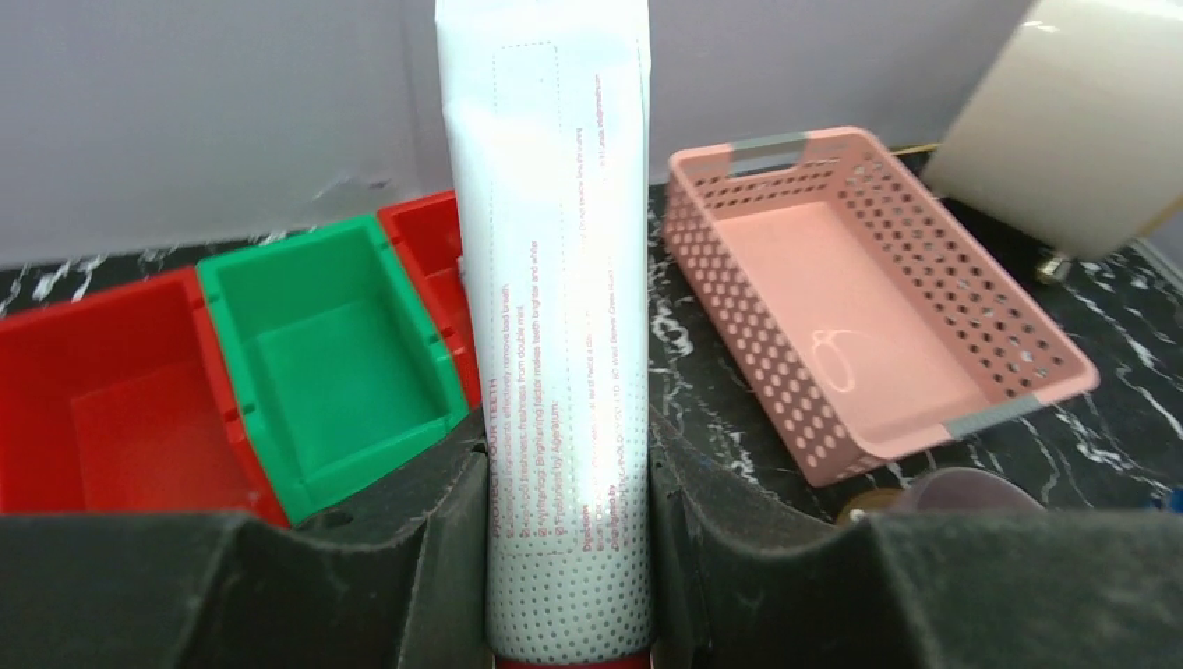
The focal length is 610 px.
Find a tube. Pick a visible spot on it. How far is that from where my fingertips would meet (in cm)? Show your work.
Where the fingertips would meet: at (570, 412), depth ≈ 14.9 cm
Tube: at (544, 62), depth ≈ 10.3 cm
Forward = object depth - fingertip depth = 10.3 - 14.9 = -4.6 cm
Right of the fingertips ≈ -0.4 cm
Down from the fingertips ≈ -6.6 cm
Distance = √(forward² + right² + down²) = √((-4.6)² + (-0.4)² + (-6.6)²) = 8.1 cm
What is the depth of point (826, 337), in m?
0.513
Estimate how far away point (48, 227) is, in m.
0.463
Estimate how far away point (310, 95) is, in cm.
45.2
